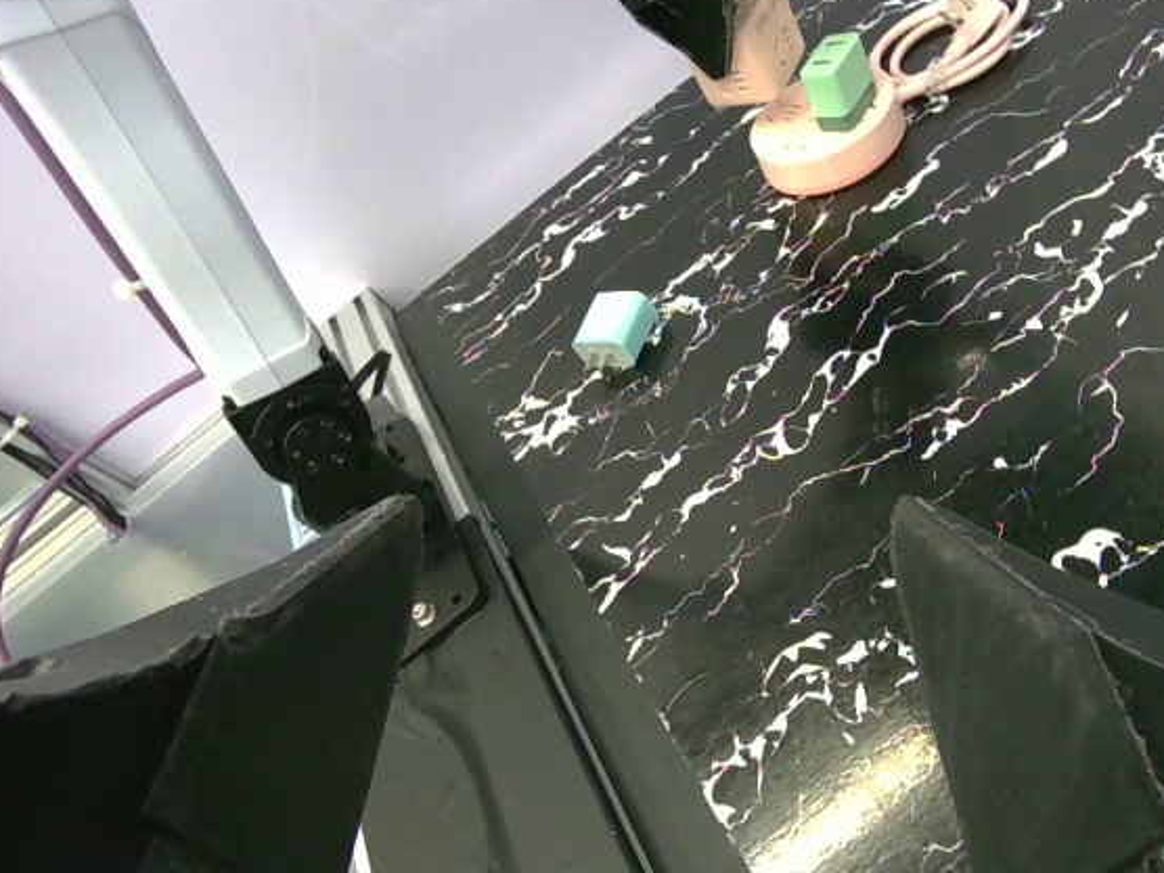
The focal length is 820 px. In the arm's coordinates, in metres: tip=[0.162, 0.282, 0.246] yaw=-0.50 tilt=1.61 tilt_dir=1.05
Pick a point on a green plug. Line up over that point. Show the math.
Green plug: at (838, 74)
Going straight down, the gripper lands at: (939, 840)
Gap right in the picture ≈ 0.051 m (measured in the arm's xy plane; from this camera angle, the point appears left of the landing spot)
Gap up in the picture ≈ 0.403 m
Picture right, in the arm's axes = (cos(yaw), sin(yaw)) = (cos(-0.50), sin(-0.50)) = (0.878, -0.479)
Picture up, in the arm's axes = (-sin(yaw), cos(yaw)) = (0.479, 0.878)
Move = gap right * picture right + gap up * picture up = 0.051 * (0.878, -0.479) + 0.403 * (0.479, 0.878) = (0.238, 0.329) m
New position = tip + move = (0.162, 0.282) + (0.238, 0.329) = (0.400, 0.611) m
Distance to move = sqrt(0.238^2 + 0.329^2) = 0.406 m
Lined up already (within 0.02 m)? 0.406 >= 0.02, so no
